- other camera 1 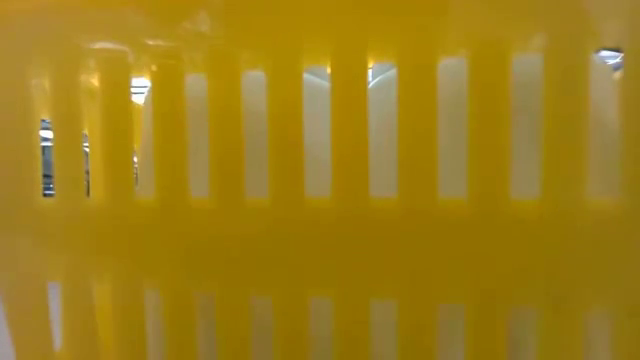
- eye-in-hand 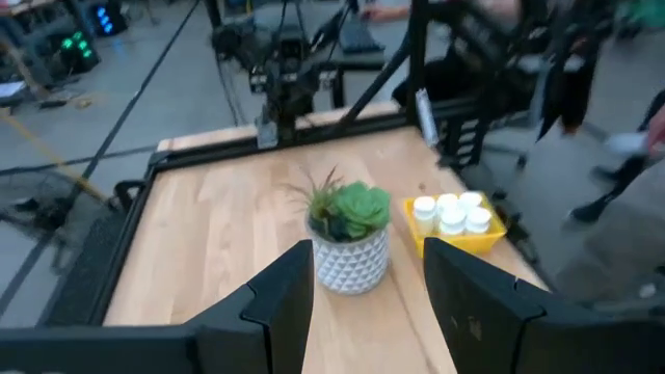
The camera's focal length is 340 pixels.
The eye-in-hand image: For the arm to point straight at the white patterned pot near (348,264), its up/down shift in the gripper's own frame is 0.221 metres down.
